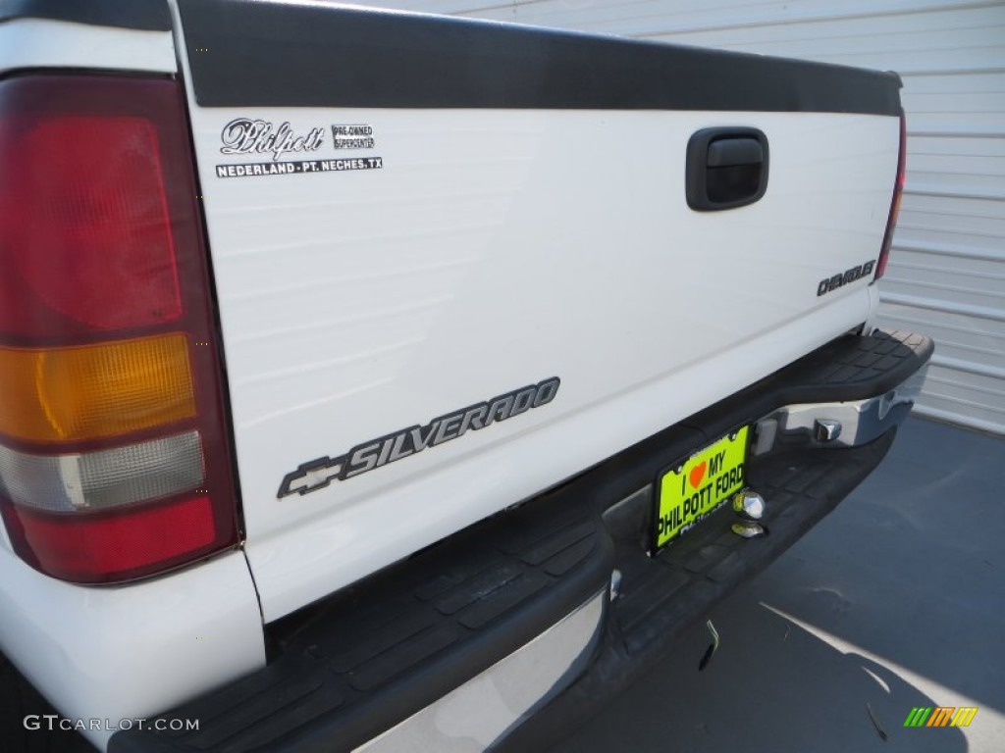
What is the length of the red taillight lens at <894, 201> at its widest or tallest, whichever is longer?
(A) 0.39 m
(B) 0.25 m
A
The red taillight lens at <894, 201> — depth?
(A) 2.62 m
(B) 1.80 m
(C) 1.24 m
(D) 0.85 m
A
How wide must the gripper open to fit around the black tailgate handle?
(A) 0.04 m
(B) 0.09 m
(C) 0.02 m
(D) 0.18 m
D
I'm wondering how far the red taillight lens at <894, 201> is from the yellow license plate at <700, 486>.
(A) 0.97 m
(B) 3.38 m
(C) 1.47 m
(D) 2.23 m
A
